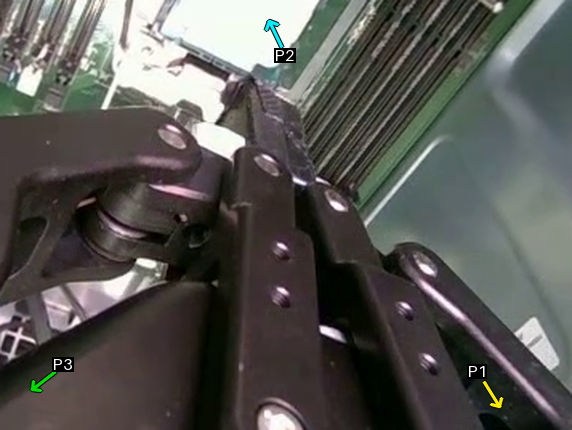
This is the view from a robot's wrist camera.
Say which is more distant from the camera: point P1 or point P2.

Point P2

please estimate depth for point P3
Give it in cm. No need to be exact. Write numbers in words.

Six centimetres

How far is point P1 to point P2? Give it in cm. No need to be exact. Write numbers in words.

Sixteen centimetres

